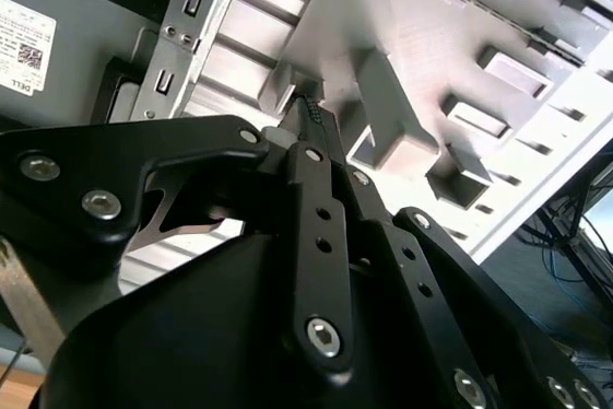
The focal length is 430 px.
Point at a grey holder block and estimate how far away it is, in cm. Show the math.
Position in the image: (469, 182)
Endpoints: (445, 201), (475, 157)
Apparent size = √((475 − 445)² + (201 − 157)²) = 53 px
True size ≈ 4.8 cm
Depth = focal length × true size ÷ apparent size = 430 × 4.8 ÷ 53 = 38.9 cm
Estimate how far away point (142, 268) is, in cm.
48.2
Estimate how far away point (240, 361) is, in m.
0.064
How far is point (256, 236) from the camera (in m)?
0.092
